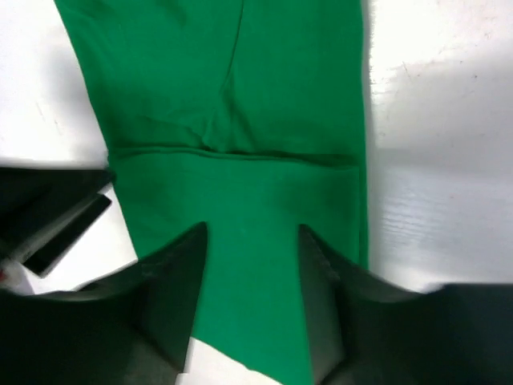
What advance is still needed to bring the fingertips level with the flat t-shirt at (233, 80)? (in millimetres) 83 mm or so.
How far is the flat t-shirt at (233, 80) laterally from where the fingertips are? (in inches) Should be 0.5 in to the left.
